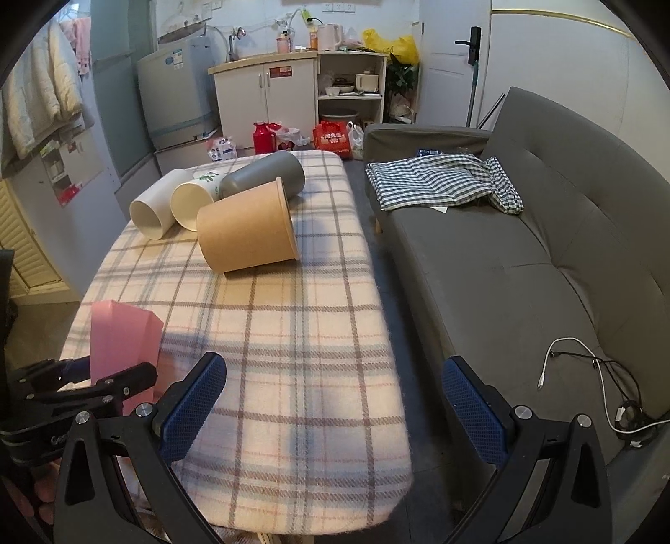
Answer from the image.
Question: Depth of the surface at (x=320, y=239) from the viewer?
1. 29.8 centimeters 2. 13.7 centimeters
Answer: 1

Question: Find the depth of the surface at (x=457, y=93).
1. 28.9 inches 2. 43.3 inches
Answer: 2

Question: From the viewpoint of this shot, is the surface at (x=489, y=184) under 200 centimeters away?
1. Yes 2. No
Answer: 1

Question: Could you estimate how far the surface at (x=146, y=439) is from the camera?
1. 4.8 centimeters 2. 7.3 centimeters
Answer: 1

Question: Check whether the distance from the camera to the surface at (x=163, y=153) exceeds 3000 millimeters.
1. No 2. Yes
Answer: 1

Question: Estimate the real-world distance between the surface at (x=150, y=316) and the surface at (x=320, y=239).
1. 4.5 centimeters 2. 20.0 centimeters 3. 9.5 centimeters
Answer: 2

